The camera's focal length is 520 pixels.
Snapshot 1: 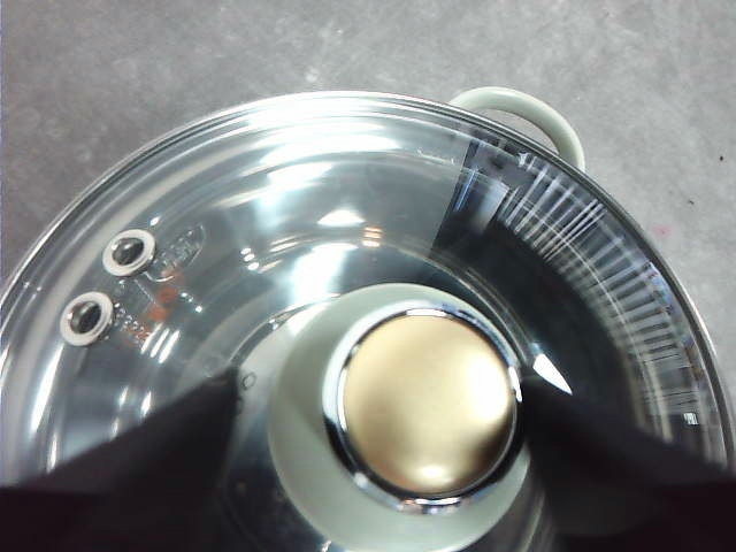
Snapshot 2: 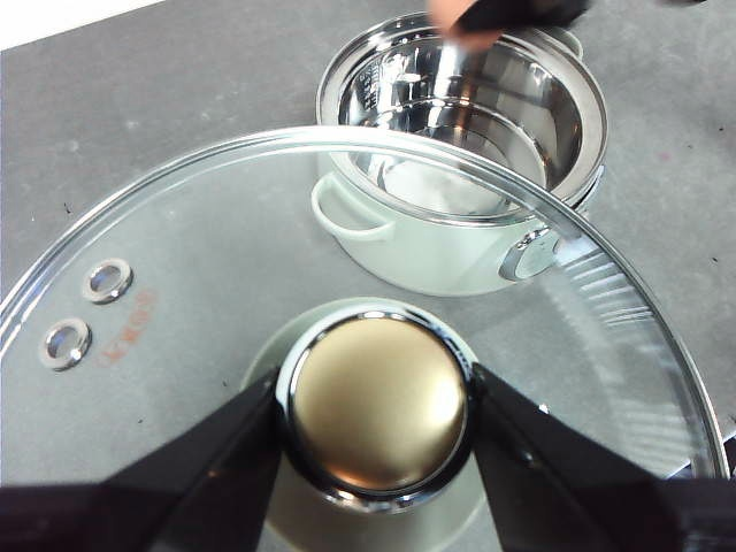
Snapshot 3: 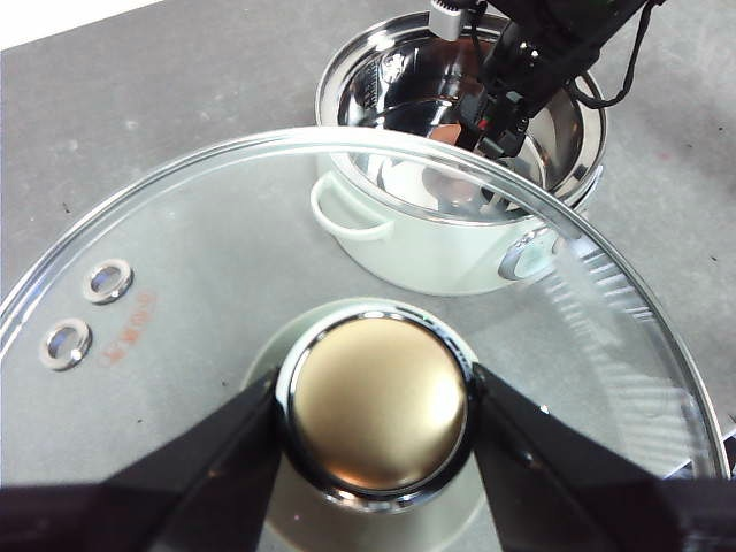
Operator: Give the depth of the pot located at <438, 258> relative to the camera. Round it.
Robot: about 41 centimetres
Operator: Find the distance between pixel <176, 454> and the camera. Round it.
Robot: about 9 centimetres
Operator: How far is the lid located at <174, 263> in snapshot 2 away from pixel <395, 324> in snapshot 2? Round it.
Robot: about 43 centimetres
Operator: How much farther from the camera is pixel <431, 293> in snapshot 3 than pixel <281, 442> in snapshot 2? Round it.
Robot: 36 centimetres
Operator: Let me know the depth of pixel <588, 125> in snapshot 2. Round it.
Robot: about 43 centimetres
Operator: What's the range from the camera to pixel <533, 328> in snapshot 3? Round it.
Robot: about 48 centimetres
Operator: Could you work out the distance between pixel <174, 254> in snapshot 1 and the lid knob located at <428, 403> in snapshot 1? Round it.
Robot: about 12 centimetres
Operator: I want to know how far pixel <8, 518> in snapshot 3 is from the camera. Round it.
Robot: about 5 centimetres
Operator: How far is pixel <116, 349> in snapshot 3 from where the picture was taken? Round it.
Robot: about 47 centimetres
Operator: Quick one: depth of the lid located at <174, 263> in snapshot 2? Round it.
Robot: about 50 centimetres
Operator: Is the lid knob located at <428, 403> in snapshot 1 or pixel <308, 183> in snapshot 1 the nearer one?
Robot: the lid knob located at <428, 403> in snapshot 1
